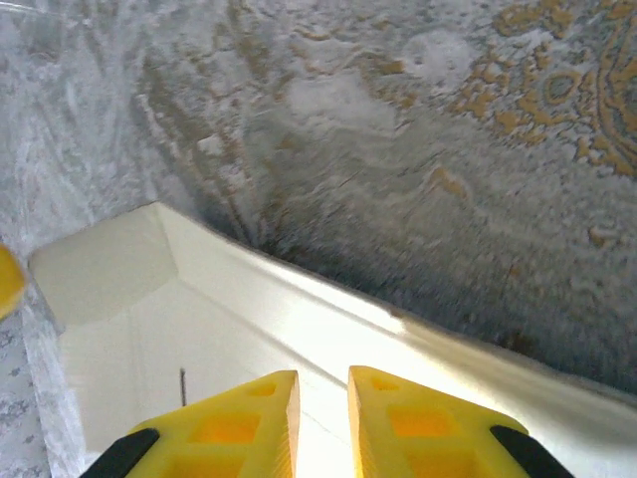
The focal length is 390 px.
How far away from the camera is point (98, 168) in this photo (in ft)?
0.77

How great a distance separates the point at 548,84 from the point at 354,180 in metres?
0.05

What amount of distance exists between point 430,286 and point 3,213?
57.2 cm

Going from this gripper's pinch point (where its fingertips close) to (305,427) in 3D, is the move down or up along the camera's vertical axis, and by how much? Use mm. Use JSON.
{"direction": "down", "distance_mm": 29}

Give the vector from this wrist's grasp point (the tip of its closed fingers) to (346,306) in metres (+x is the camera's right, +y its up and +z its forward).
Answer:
(0.007, 0.017, 0.017)

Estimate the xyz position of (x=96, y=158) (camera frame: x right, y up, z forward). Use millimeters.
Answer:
(-136, 49, 235)

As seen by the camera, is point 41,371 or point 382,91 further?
point 41,371

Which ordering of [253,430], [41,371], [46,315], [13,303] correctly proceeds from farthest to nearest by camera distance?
[41,371], [46,315], [13,303], [253,430]

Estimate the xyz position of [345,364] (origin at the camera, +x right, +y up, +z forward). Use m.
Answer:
(0.008, -0.037, 0.113)

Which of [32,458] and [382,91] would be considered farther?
[32,458]

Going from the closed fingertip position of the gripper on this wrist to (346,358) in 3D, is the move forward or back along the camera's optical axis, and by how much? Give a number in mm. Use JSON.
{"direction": "forward", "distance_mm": 19}

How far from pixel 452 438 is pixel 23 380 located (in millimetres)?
734

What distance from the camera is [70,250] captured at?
0.476 ft

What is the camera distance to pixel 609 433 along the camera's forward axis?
0.07 metres

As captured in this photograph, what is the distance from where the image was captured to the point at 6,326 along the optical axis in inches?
22.26

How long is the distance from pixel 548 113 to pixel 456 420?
5.9 centimetres

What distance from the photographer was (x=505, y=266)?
8.4 cm

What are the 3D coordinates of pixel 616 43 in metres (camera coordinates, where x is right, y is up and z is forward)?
(0.050, 0.033, 0.065)

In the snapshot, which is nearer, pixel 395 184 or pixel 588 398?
pixel 588 398

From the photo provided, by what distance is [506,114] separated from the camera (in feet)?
0.26

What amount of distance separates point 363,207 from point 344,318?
3.2 centimetres

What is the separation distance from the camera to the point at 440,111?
0.287 ft

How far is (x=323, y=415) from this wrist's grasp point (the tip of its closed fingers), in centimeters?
3.9

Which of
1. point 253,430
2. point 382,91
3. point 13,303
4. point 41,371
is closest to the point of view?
point 253,430

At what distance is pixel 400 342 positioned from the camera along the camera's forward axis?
3.91 inches

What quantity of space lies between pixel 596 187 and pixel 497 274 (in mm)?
25

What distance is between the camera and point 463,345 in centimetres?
9.0
